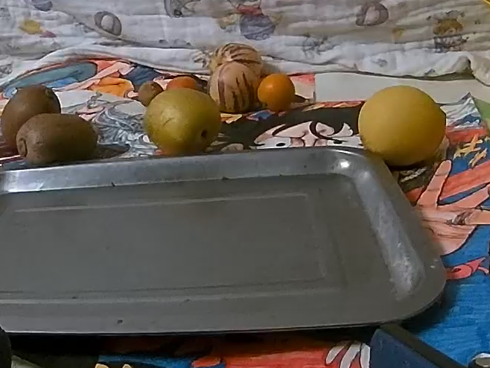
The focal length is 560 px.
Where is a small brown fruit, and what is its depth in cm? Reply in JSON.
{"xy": [33, 100], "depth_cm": 47.7}
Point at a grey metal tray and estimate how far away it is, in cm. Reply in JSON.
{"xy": [285, 238], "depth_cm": 30.7}
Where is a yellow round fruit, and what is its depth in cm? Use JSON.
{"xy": [401, 124], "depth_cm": 35.6}
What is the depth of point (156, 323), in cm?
23.8
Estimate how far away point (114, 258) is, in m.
0.311
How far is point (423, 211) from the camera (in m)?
0.309
